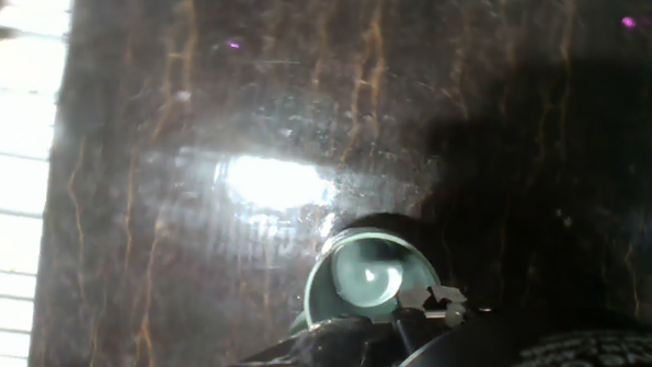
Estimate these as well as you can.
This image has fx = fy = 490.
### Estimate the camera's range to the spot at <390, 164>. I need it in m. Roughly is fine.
Maybe 0.39 meters.

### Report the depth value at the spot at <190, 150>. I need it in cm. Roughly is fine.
That's 39 centimeters.

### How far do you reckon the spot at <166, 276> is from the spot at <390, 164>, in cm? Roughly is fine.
That's roughly 20 centimeters.

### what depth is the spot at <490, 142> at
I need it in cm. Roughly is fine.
Close to 38 centimeters.

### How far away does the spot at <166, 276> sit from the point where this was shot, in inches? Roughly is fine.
About 16 inches.

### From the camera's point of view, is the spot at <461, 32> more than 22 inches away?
No

